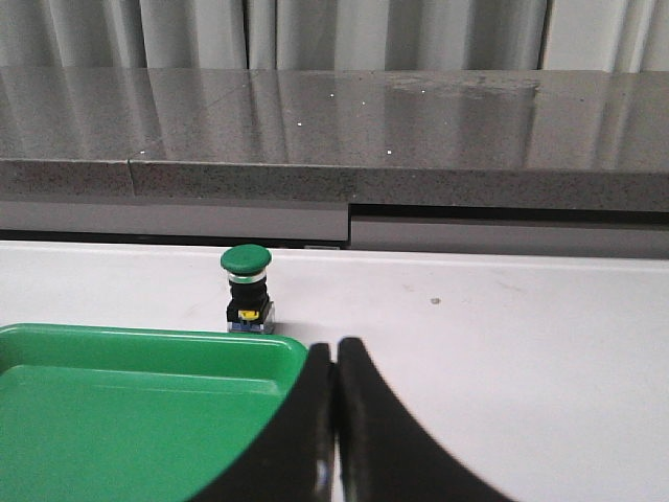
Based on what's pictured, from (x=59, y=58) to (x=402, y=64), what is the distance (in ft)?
2.307

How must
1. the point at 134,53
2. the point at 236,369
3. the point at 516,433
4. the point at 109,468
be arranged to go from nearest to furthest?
the point at 109,468
the point at 516,433
the point at 236,369
the point at 134,53

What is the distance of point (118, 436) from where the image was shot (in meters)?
0.331

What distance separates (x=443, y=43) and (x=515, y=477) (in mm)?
840

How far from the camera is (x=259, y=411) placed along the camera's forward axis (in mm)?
351

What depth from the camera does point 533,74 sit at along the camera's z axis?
959mm

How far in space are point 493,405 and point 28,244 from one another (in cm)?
51.4

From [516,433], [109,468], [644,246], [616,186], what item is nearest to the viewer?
[109,468]

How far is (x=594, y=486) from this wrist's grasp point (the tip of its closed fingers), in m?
0.260

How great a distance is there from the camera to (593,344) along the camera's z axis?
0.415 metres

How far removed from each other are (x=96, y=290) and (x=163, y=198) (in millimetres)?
115

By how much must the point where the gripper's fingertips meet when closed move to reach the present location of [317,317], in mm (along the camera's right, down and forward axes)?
(-15, 37, 334)

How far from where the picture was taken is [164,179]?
531mm

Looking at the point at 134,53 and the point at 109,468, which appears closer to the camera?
the point at 109,468

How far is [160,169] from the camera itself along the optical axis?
52.7 cm

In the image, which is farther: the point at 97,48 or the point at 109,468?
the point at 97,48

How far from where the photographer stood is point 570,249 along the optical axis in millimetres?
544

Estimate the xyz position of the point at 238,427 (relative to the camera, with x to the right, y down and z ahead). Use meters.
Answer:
(-0.060, 0.123, 0.338)

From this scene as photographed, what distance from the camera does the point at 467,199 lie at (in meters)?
0.510

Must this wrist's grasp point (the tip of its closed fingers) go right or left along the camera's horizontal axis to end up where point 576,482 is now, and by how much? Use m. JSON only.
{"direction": "right", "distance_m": 0.139}

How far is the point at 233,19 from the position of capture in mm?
983

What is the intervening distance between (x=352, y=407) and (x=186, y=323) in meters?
0.385

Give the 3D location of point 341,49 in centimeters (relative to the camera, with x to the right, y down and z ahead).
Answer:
(1.9, -35.3, 96.6)

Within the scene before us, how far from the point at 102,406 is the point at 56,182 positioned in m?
0.286

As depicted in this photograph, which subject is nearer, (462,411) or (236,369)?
(462,411)

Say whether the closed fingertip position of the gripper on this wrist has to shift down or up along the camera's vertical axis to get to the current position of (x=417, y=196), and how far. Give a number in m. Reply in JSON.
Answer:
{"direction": "up", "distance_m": 0.075}

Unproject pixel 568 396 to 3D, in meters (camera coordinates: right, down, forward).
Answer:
(0.165, 0.110, 0.363)
